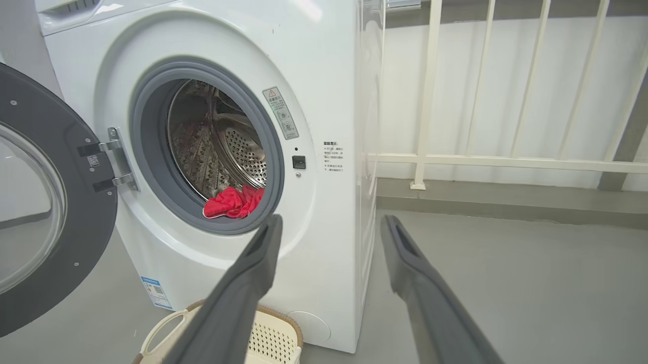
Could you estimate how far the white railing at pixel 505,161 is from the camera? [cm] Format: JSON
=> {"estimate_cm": 98.7}
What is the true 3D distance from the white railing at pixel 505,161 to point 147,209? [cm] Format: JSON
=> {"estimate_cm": 123.2}
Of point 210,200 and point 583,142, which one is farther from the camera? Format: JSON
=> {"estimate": "point 583,142"}
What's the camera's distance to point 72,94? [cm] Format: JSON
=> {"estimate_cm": 45.4}
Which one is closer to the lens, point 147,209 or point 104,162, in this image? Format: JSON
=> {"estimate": "point 104,162"}
